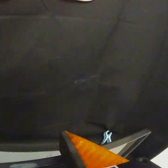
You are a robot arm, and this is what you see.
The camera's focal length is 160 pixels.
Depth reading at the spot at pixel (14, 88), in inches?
24.9 inches
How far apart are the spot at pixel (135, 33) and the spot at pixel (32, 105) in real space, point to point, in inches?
25.9 inches
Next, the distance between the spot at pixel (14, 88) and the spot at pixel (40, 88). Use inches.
4.7 inches
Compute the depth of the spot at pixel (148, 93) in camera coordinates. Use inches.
37.0 inches
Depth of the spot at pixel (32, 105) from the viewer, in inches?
29.2 inches
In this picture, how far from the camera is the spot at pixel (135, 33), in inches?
28.0 inches
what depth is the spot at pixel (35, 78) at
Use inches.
25.4 inches
